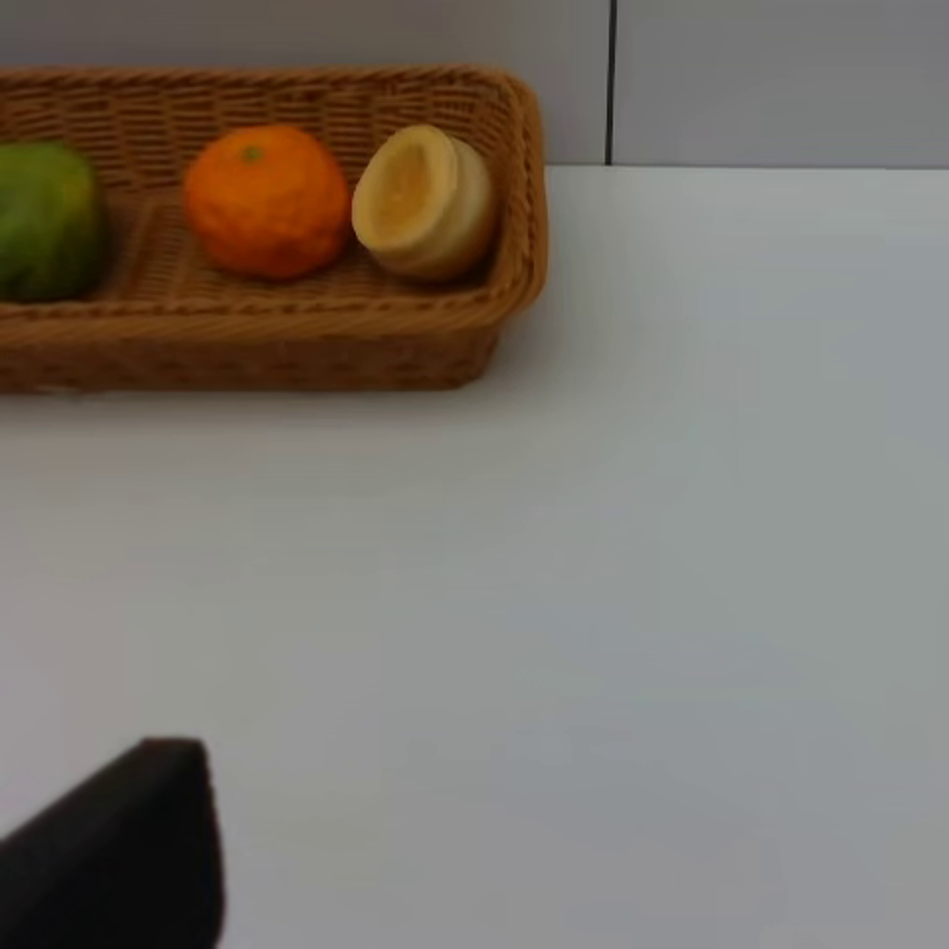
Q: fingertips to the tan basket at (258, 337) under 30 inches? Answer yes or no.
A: yes
